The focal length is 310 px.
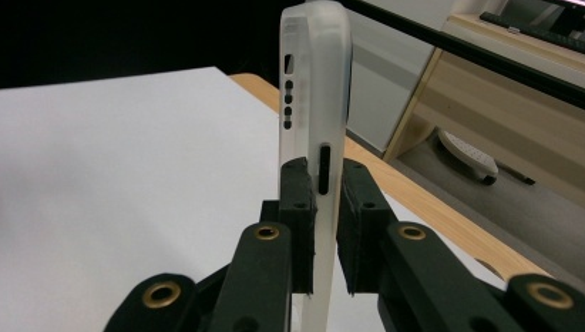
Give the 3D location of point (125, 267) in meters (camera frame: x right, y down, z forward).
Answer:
(-0.137, 0.083, 0.254)

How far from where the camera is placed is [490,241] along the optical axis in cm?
41.3

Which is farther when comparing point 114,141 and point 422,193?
point 422,193

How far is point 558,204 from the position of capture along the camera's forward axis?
5.529 ft

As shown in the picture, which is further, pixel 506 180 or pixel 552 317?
pixel 506 180

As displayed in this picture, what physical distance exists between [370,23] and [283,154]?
1423mm

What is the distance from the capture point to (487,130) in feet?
4.017

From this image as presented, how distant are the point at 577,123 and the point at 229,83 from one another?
1160 millimetres

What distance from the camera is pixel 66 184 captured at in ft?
1.001

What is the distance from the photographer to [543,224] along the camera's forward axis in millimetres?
1499

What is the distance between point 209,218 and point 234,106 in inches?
9.39

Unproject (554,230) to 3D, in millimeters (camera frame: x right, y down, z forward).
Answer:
(1281, 314, 1487)

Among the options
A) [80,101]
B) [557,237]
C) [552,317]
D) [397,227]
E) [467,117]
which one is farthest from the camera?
[557,237]

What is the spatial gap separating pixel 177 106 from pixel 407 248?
455 millimetres

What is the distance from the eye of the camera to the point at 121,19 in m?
1.034

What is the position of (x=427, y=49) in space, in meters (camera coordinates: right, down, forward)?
(0.551, -0.476, 1.247)

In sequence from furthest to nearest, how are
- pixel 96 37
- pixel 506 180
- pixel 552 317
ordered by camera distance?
1. pixel 506 180
2. pixel 96 37
3. pixel 552 317

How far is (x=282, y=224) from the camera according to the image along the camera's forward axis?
0.258 ft

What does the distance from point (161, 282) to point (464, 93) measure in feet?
4.636

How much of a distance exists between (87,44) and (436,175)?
1.620 m

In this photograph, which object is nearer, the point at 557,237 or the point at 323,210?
the point at 323,210

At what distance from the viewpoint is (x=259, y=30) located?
1.439 meters

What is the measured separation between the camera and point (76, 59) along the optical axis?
99.8cm
